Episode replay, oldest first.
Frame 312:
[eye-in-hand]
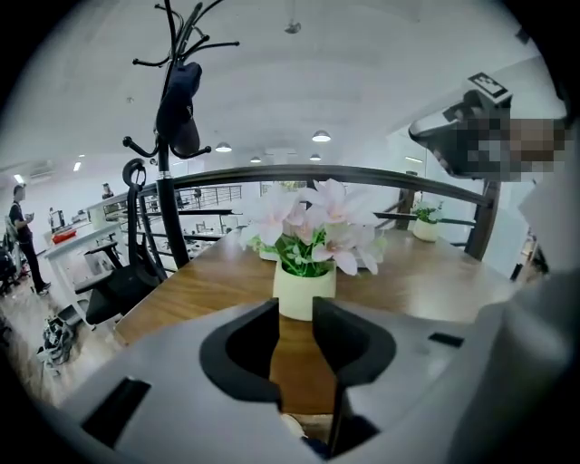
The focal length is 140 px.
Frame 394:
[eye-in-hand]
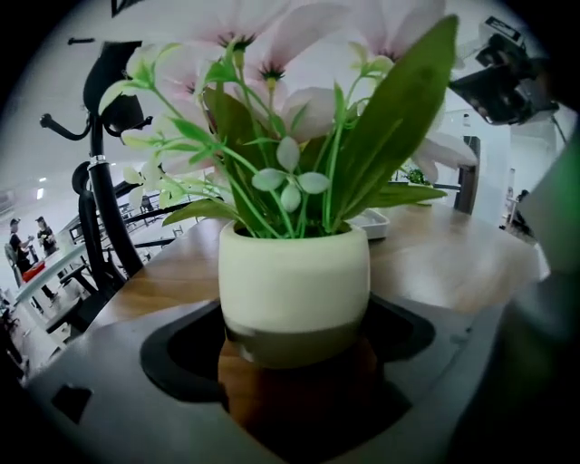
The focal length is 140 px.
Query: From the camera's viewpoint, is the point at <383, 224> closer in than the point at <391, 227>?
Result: Yes.
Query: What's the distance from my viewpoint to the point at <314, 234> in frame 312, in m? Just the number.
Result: 0.15
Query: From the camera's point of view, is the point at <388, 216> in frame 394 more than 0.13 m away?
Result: Yes.
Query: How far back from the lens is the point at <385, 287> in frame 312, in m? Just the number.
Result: 0.23
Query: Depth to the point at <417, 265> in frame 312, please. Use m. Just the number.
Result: 0.29
